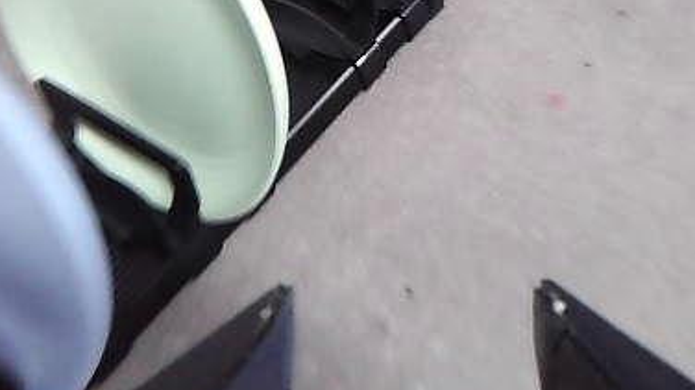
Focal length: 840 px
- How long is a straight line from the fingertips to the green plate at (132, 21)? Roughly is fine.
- 36 centimeters
